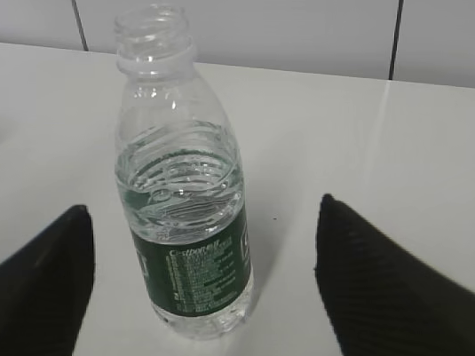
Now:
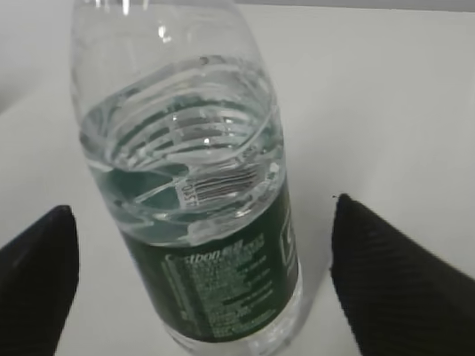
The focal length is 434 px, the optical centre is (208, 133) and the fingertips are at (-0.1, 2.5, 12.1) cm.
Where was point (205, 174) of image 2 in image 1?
[193, 198]
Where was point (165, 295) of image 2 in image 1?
[163, 281]
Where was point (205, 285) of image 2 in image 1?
[194, 271]
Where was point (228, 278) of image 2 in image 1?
[209, 266]
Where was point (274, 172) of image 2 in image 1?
[236, 199]
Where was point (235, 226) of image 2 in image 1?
[213, 232]
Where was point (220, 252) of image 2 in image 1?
[205, 248]
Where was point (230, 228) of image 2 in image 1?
[209, 233]
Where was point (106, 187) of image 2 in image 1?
[126, 201]
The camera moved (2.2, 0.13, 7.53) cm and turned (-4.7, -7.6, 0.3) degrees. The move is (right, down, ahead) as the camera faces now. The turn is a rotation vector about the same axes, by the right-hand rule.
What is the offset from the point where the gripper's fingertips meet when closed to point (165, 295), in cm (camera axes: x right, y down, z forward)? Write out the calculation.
Match in image 1: (163, 281)
Lens distortion: small
Without the rotation = (163, 281) rotated by (4.7, 7.6, -0.3) degrees = (222, 242)
Parallax in x = 222 - 165 = 57 px
Pixels from centre = 222 - 208 = 14 px
Depth = (focal length * move right - pixels from centre * move ahead) / parallax = (434 * 2.2 - 14 * 7.53) / 57 = (954.8 - 105.42) / 57 = 849.38 / 57 = 14.9 cm
Right of the camera = (x - centre x) * depth / focal length = (165 - 208) * 14.9 / 434 = -1.5 cm
Down from the camera = (y - centre y) * depth / focal length = (295 - 133) * 14.9 / 434 = 5.6 cm
From the fingertips = (right, down, depth) - fingertips = (-1.5, 5.6, 14.9) - (-0.1, 2.5, 12.1) = (-1.4, 3.1, 2.8) cm
Is that point where the fingertips would close? no
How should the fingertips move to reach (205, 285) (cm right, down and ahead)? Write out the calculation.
Match in image 1: (194, 271)
Lens distortion: small
Without the rotation = (194, 271) rotated by (4.7, 7.6, -0.3) degrees = (252, 233)
Parallax in y = 233 - 285 = -52 px
Pixels from centre = 233 - 133 = 100 px
Depth = (focal length * move down - pixels from centre * move ahead) / parallax = (434 * 0.13 - 100 * 7.53) / (-52) = (56.42 - 753) / (-52) = -696.58 / (-52) = 13.4 cm
Right of the camera = (x - centre x) * depth / focal length = (205 - 208) * 13.4 / 434 = -0.1 cm
Down from the camera = (y - centre y) * depth / focal length = (285 - 133) * 13.4 / 434 = 4.7 cm
From the fingertips = (right, down, depth) - fingertips = (-0.1, 4.7, 13.4) - (-0.1, 2.5, 12.1) = (0.0, 2.2, 1.3) cm
Is that point where the fingertips would close? no
